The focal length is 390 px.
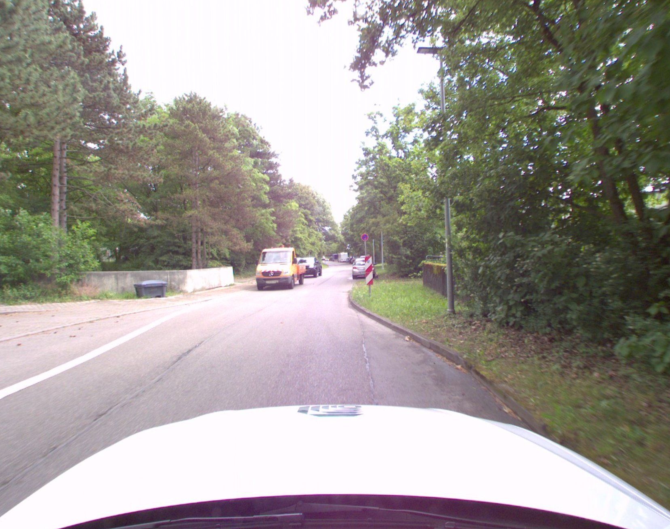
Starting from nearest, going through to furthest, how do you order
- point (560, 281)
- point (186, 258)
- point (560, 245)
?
point (560, 281) → point (560, 245) → point (186, 258)

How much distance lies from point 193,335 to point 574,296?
6.99 metres

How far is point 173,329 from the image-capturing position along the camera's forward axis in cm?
906

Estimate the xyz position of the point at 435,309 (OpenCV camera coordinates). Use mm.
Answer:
(2534, 1123, 10058)

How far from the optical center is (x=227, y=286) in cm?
2219

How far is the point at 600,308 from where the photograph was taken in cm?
514

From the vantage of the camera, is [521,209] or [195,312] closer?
[521,209]

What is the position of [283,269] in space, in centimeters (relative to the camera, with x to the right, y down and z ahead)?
(-279, 25, 2075)

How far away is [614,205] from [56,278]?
697 inches

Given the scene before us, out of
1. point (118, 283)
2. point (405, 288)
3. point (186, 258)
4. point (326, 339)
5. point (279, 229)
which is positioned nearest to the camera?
point (326, 339)

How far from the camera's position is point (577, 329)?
18.2 ft

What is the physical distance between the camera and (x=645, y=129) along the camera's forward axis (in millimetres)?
2634

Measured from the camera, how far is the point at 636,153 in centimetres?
303

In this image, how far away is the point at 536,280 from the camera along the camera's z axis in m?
5.73

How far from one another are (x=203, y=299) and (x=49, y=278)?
588cm

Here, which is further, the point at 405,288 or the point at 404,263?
the point at 404,263

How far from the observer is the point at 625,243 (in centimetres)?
513

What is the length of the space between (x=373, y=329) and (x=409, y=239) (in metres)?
15.4

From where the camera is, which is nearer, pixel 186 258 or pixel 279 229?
pixel 186 258

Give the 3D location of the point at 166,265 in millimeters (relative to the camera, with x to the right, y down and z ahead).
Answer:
(-12141, 61, 27707)

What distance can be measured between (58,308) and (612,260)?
14.8 metres

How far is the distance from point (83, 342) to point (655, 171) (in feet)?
29.5

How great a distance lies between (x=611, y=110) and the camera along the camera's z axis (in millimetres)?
2482
